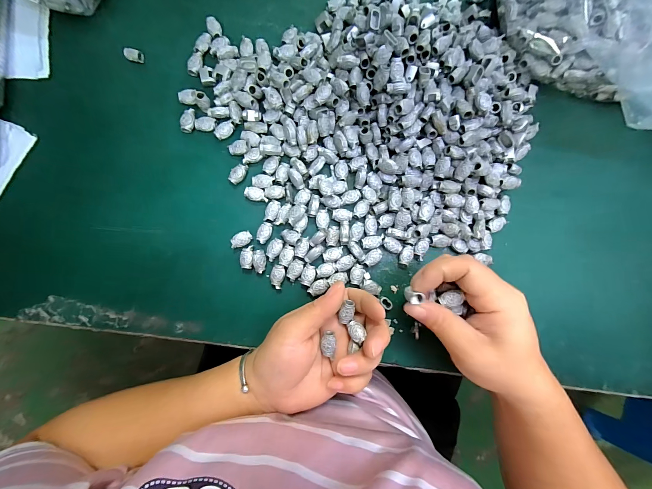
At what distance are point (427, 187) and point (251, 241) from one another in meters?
0.175

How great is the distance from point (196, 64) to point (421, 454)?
381mm

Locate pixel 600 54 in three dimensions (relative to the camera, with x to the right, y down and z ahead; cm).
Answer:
(25.0, -17.3, 25.7)

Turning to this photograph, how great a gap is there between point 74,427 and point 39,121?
0.265 metres

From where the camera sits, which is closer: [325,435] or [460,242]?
[325,435]

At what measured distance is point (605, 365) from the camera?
0.913 ft

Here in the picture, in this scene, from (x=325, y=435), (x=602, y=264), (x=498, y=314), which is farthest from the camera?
(x=602, y=264)

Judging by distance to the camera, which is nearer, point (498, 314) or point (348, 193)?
point (498, 314)

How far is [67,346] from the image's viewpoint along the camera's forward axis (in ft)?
3.345

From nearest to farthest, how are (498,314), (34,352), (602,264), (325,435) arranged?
(498,314) → (325,435) → (602,264) → (34,352)

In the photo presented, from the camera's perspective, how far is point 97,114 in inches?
10.20

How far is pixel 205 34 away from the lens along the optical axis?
265 millimetres

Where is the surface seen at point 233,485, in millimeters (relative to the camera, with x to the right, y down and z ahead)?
(-53, 139, 163)

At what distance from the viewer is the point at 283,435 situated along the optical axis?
20.0 cm

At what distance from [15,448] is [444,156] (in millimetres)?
403

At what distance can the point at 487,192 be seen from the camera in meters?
0.263

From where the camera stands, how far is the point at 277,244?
25.8cm

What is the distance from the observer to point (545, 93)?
29.6cm

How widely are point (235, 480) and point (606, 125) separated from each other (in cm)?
45.0

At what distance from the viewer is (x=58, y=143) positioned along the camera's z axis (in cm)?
25.8

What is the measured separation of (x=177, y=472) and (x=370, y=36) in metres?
0.353

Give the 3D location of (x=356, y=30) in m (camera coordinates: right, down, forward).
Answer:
(0.028, -0.198, 0.260)

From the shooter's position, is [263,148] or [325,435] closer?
[325,435]
